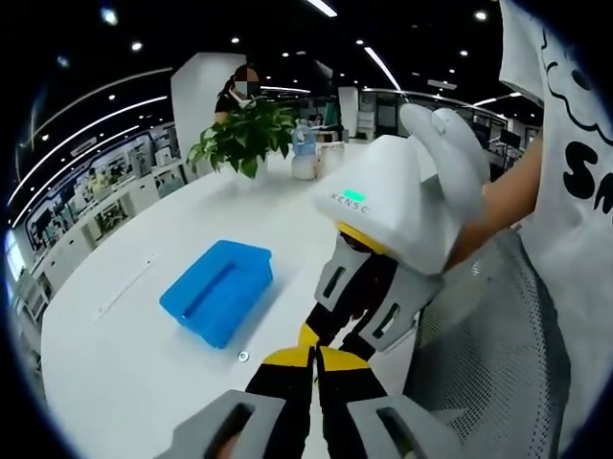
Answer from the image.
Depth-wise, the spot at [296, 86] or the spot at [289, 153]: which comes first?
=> The spot at [289, 153]
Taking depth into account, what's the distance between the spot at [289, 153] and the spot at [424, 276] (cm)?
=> 125.4 centimeters
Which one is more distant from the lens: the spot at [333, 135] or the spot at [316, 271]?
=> The spot at [333, 135]
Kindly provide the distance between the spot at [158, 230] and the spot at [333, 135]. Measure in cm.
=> 217.1 centimeters
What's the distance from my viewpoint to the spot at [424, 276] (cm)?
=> 10.9 centimeters
